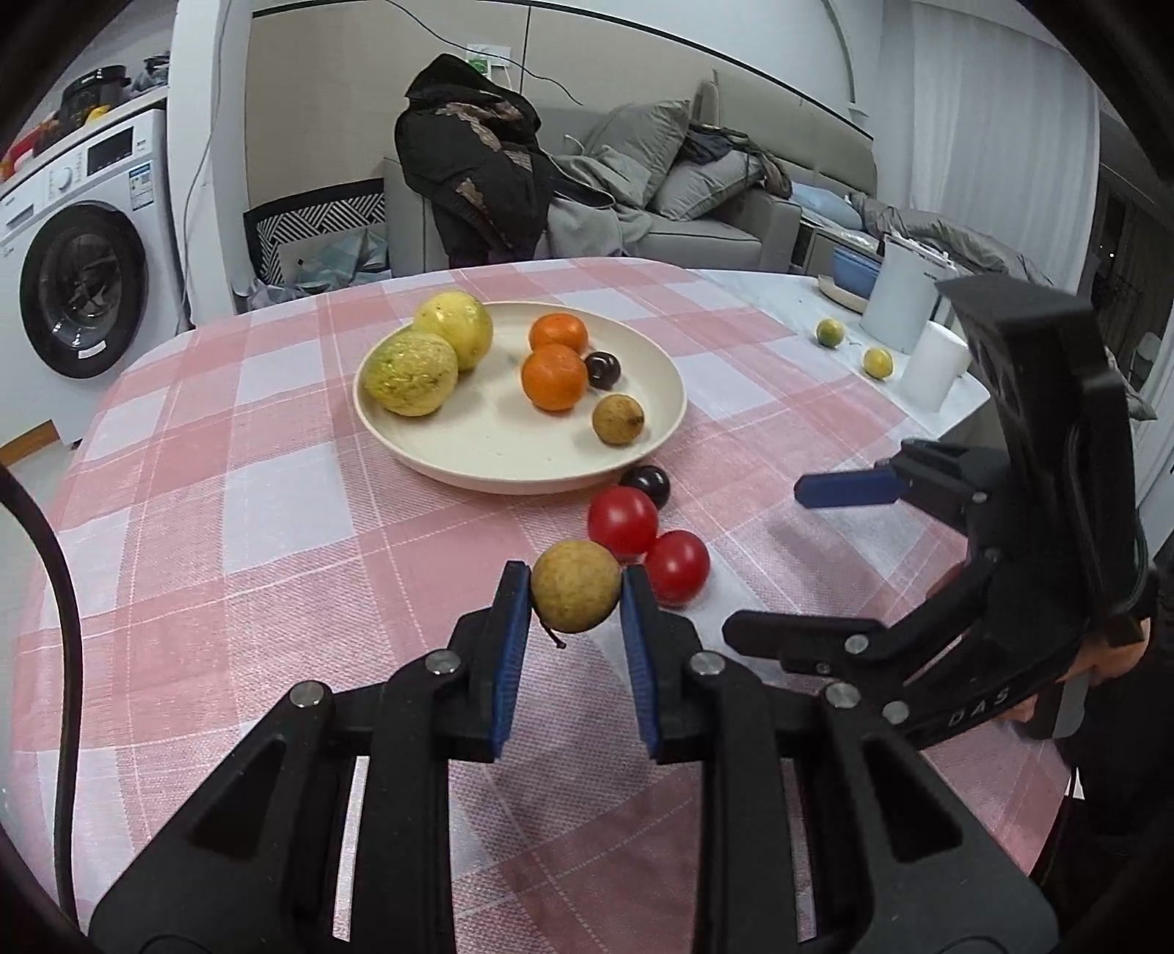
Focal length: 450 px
The small brown fruit at (617, 419) is approximately 1.1 inches in width.
Measured from the camera, the cream plate at (491, 442) is 9.7 inches away.
